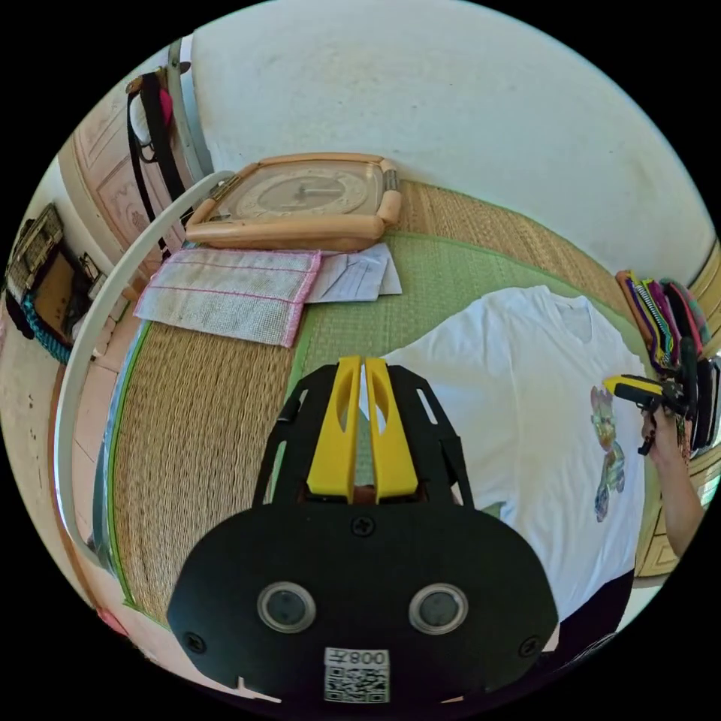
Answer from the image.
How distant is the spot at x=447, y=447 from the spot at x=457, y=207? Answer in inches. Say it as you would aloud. Twenty-three inches
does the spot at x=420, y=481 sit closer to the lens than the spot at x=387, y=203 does Yes
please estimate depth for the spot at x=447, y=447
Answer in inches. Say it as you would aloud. Three inches
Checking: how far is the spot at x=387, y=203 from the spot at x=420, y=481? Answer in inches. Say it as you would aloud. Fourteen inches
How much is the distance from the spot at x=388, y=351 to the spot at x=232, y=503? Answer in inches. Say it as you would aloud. Ten inches
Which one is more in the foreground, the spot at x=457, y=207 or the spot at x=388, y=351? The spot at x=388, y=351
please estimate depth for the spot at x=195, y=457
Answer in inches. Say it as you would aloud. Eight inches
